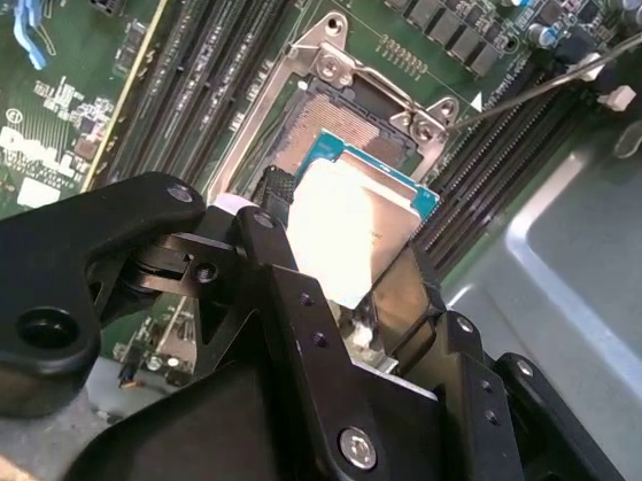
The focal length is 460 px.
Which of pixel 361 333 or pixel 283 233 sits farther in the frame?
pixel 361 333

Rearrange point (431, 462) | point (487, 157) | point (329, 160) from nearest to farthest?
point (431, 462) < point (329, 160) < point (487, 157)

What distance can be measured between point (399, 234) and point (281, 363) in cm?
8.4

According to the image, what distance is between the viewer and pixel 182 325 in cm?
21.5

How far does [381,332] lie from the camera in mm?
142

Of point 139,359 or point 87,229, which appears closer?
point 87,229

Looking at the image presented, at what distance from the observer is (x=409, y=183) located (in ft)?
0.47

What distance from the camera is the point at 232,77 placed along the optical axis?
0.17 meters

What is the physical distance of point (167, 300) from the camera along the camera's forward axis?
0.708 feet

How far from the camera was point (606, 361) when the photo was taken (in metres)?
0.15

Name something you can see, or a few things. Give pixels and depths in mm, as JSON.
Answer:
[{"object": "thin locking lever", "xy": [561, 79], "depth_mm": 145}, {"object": "cpu", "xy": [352, 234], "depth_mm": 147}]

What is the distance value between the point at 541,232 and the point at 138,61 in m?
0.18

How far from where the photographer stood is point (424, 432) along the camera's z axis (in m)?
0.08

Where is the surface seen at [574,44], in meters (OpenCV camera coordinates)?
(0.092, -0.071, 0.162)

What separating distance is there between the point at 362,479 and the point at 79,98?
0.537 feet

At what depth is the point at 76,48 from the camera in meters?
0.16

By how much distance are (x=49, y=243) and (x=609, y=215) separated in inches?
7.48

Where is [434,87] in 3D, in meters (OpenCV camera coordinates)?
(0.045, -0.060, 0.178)
